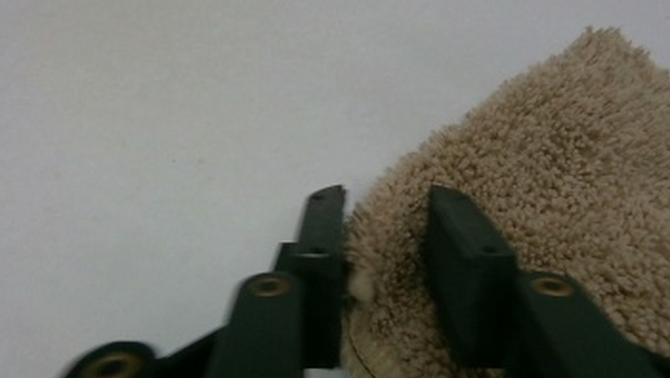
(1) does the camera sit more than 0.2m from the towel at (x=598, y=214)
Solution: No.
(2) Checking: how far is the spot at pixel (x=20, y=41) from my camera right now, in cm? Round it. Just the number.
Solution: 17
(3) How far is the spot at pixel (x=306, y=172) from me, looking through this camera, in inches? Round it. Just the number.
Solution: 5
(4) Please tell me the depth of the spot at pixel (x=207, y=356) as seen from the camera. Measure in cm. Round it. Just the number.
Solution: 6
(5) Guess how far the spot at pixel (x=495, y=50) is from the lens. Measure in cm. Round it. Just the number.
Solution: 15
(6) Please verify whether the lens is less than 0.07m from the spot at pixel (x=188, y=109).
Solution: No.
